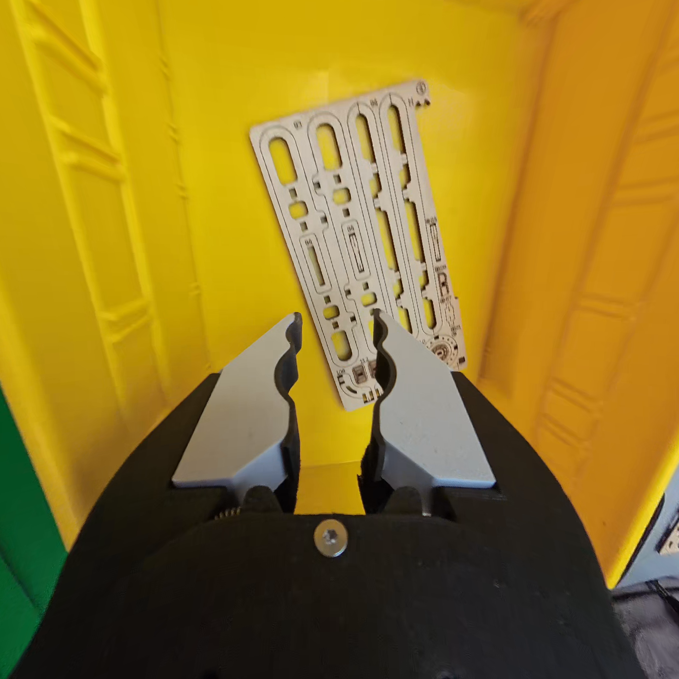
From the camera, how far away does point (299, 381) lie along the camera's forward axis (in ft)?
0.595

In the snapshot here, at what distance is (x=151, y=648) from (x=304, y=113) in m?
0.176

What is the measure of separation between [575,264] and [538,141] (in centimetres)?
7.2

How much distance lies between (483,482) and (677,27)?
0.562 ft

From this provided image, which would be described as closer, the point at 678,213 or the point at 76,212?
the point at 76,212

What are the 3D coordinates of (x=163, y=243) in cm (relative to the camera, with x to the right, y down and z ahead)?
(-7.1, -3.9, 11.6)

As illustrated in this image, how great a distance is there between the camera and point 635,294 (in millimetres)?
117

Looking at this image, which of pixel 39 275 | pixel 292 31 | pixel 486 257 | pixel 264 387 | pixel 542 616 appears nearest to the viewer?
pixel 542 616

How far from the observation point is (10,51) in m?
0.057

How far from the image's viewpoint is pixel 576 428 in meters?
0.144

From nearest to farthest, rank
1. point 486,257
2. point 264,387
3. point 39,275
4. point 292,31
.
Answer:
point 39,275 < point 264,387 < point 292,31 < point 486,257

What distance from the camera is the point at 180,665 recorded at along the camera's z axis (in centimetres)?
3.8

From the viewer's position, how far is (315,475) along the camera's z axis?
0.652ft

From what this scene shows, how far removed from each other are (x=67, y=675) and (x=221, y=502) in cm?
2.8

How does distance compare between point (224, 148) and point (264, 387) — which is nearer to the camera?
point (264, 387)

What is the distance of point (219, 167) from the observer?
13.6 centimetres

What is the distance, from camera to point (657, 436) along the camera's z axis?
0.374 ft

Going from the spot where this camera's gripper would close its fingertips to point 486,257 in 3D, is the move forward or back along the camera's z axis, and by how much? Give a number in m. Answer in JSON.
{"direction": "forward", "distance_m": 0.024}

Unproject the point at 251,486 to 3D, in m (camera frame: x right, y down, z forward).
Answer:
(-0.020, 0.034, 0.066)

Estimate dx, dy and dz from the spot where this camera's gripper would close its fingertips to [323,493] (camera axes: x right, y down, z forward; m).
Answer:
(-0.010, 0.115, 0.033)

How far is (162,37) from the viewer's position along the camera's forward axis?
11.7 cm

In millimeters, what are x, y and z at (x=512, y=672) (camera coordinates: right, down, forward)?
(23, 43, 37)

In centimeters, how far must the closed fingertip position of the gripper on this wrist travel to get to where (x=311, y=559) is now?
11.7

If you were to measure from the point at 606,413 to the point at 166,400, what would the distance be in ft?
0.637

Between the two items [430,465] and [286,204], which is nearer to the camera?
[430,465]

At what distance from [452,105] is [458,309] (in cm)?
10.9

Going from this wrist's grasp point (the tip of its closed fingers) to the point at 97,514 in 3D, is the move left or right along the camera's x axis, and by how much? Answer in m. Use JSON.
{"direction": "left", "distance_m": 0.048}
